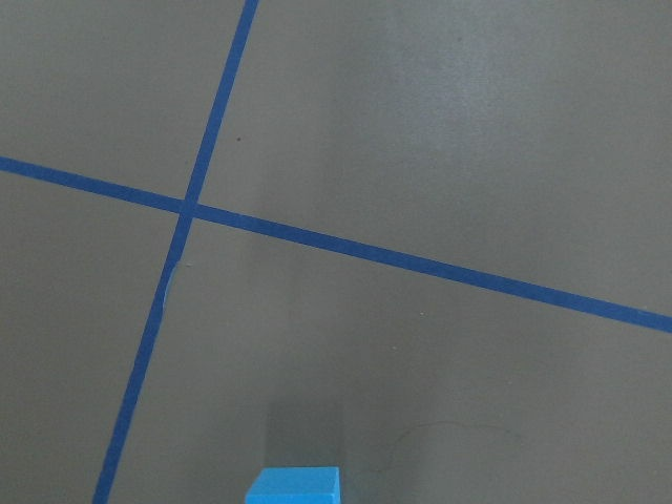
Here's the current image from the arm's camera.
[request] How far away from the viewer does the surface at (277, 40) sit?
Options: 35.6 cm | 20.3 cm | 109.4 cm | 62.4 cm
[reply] 35.6 cm
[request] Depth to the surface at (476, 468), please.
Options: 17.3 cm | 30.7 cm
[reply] 30.7 cm
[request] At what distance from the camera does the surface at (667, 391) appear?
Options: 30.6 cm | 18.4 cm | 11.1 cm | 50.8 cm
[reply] 30.6 cm
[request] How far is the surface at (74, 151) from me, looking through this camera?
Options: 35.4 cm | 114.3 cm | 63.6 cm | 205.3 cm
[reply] 35.4 cm
